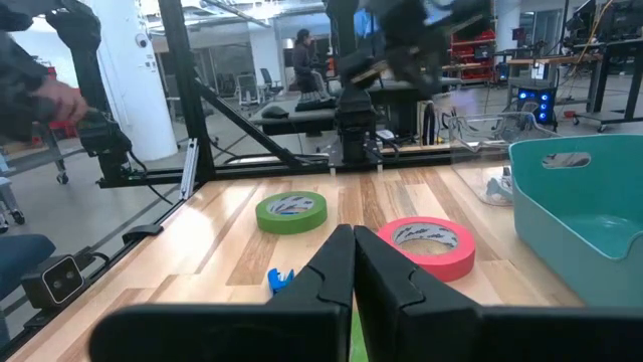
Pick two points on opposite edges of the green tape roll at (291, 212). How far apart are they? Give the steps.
Real span ≈ 11.5 cm
Opposite edges: (256, 213), (327, 213)
Span in the image = 327 - 256 = 71 px
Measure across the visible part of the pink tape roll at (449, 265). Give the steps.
Real span ≈ 11.5 cm
Opposite edges: (401, 219), (472, 267)
Span in the image = √((472 - 401)² + (267 - 219)²) = 86 px
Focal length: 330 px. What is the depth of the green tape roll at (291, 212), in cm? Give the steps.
Distance = focal length · real span / span in the image = 330 · 11.5 / 71 = 53.5 cm
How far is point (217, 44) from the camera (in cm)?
453.9
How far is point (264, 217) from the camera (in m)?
0.519
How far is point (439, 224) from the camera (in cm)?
44.2
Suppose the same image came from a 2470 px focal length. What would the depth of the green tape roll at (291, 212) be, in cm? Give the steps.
Distance = focal length · real span / span in the image = 2470 · 11.5 / 71 = 400.1 cm
